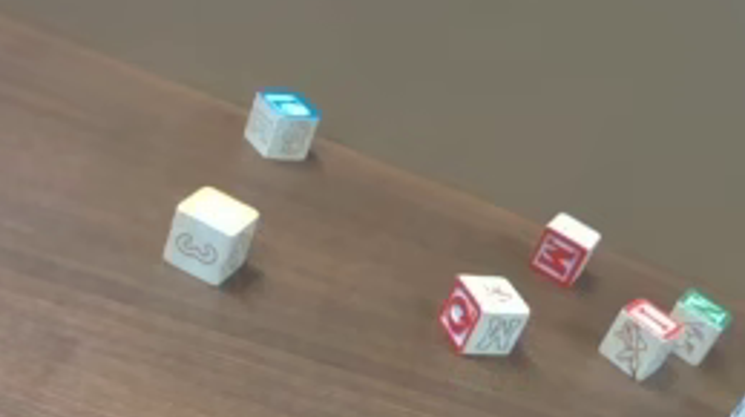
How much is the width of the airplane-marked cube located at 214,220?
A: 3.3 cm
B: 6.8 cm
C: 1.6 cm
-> A: 3.3 cm
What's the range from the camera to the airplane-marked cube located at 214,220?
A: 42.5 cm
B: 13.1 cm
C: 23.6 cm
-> A: 42.5 cm
